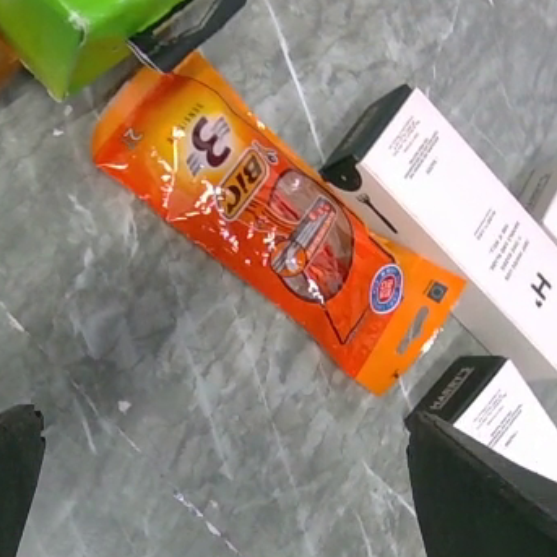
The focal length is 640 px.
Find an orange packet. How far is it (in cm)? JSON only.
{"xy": [177, 137], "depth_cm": 27.2}
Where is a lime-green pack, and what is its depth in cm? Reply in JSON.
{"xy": [69, 12], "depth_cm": 19.8}
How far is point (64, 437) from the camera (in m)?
0.264
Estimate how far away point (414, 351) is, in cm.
31.8
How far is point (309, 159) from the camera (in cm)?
32.2
